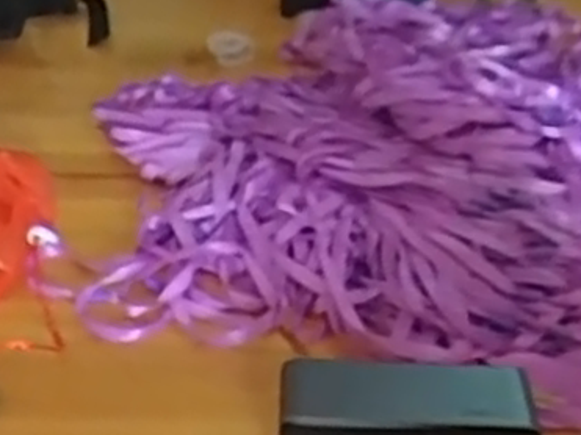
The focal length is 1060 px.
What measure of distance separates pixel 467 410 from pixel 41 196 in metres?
0.374

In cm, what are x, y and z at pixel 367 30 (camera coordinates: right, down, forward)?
(7.4, -18.1, 104.5)

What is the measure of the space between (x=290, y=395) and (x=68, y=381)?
0.146 metres

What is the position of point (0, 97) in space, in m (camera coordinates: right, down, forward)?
(-0.264, -0.109, 0.961)

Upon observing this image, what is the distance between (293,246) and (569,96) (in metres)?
0.258

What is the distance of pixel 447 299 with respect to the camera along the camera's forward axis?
666 mm

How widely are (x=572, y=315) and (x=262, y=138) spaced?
0.262 metres

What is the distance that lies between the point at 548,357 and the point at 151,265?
261 mm

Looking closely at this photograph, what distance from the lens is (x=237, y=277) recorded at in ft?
2.323

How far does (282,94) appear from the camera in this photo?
2.745 feet

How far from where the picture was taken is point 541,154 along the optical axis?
775 mm

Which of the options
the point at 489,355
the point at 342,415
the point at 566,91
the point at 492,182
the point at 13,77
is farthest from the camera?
the point at 13,77

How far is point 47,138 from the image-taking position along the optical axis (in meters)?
0.893

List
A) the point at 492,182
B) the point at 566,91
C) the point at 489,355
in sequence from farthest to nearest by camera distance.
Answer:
the point at 566,91, the point at 492,182, the point at 489,355

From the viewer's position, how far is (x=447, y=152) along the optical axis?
75.2cm

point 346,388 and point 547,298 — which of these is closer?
point 346,388

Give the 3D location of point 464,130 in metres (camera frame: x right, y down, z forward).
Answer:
(0.122, -0.061, 0.760)

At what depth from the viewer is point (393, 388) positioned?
54.8cm

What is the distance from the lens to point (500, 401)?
0.537 metres

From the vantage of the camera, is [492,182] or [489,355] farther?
[492,182]

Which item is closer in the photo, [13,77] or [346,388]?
[346,388]

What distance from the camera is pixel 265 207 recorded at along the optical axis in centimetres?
74.1

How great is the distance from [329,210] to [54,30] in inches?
18.02
